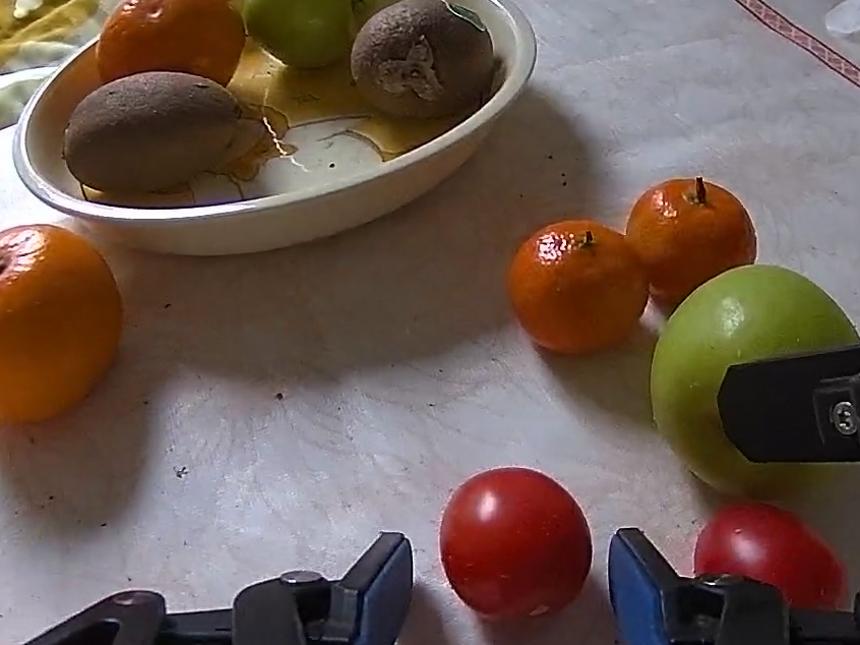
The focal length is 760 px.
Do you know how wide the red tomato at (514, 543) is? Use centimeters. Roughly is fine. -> I'd estimate 3 cm.
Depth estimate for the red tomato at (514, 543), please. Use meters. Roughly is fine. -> 0.14 m from the camera.
